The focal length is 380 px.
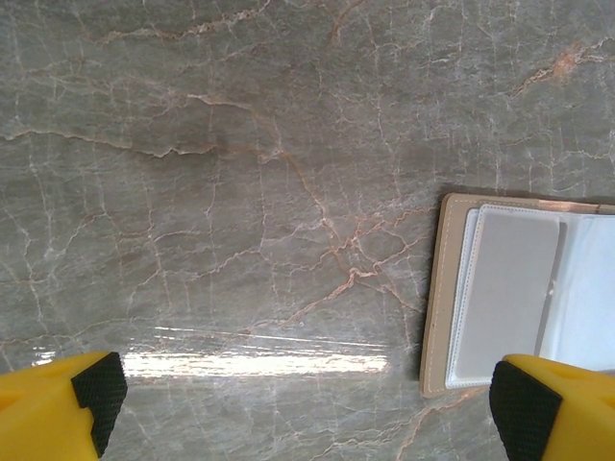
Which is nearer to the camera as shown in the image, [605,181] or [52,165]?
[52,165]

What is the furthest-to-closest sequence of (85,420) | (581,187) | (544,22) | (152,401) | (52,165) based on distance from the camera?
(581,187) → (544,22) → (152,401) → (52,165) → (85,420)

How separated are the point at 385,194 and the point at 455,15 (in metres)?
0.086

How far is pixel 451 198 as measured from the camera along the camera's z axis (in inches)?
7.03

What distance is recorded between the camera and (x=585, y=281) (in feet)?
0.677

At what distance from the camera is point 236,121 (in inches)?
5.94

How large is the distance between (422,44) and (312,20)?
51mm

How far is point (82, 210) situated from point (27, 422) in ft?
0.310

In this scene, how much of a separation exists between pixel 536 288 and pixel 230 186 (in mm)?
166

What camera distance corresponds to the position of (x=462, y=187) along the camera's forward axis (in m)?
0.186

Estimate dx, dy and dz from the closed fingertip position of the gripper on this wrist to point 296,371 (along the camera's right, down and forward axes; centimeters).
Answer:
(-0.4, 3.1, 8.5)

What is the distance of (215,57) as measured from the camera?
145mm

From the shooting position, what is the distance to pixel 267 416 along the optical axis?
0.585 feet

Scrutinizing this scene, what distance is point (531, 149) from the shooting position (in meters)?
0.194

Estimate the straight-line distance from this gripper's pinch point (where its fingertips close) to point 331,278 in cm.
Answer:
8.3

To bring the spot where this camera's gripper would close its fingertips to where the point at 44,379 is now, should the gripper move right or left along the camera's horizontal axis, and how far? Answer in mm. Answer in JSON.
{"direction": "left", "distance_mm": 53}

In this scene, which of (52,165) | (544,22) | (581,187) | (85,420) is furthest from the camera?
(581,187)

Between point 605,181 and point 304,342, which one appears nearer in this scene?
point 304,342

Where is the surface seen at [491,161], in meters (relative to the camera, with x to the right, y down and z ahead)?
(0.094, -0.035, 0.188)

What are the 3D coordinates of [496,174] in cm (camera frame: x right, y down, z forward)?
(9.8, -2.9, 19.0)

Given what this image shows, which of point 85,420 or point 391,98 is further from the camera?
point 391,98

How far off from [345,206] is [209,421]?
115 millimetres

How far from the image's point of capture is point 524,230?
0.621ft

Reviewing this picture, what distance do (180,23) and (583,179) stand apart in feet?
0.715

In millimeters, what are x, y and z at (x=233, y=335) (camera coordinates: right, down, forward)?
(-31, 46, 166)

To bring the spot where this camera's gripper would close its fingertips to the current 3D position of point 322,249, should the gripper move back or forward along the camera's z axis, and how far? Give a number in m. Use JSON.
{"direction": "forward", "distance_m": 0.077}

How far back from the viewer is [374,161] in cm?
17.1
